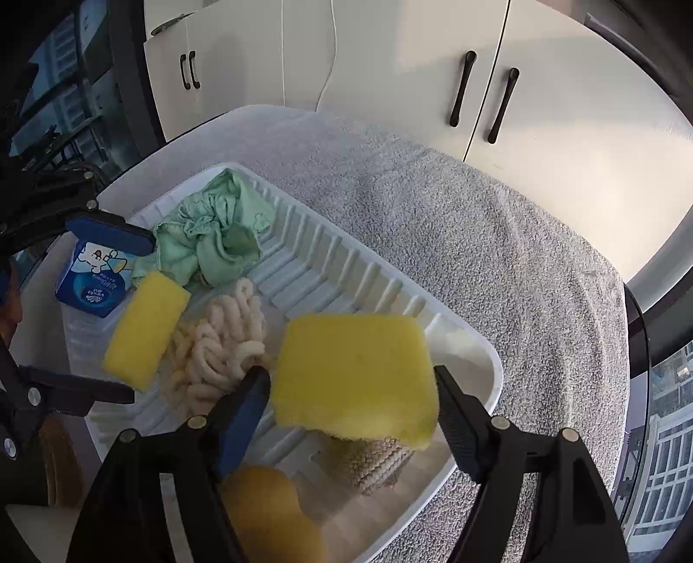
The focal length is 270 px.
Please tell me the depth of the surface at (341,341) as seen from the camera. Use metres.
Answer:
0.112
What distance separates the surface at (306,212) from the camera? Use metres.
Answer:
0.165
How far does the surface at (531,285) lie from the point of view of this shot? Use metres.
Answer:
0.184
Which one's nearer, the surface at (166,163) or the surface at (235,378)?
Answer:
surface at (235,378)
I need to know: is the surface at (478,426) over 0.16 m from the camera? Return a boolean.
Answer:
false
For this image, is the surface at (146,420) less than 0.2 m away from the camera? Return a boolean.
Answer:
true
